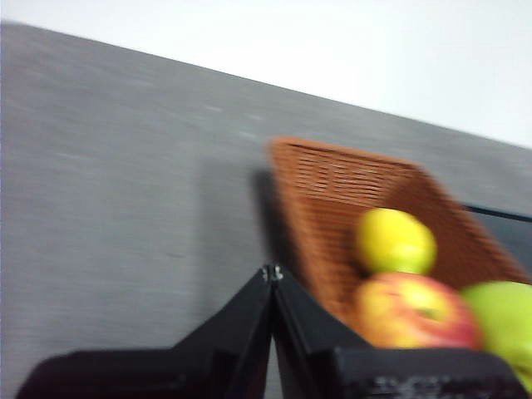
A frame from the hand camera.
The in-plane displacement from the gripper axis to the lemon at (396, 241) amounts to 98 millimeters to the right and 63 millimeters down.
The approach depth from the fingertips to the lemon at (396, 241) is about 152 millimeters.
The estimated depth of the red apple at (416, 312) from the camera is 219 millimeters.
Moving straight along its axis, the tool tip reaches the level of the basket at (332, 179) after 284 millimeters.
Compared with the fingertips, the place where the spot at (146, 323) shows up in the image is lower.
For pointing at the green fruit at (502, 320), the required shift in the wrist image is down.
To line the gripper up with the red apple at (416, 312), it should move 83 millimeters to the right and 66 millimeters down.
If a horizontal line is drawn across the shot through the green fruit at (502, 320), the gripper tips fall above it.
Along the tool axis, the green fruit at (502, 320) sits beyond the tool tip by 78 millimeters.
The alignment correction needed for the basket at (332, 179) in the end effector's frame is 67 millimeters to the right and 52 millimeters down.
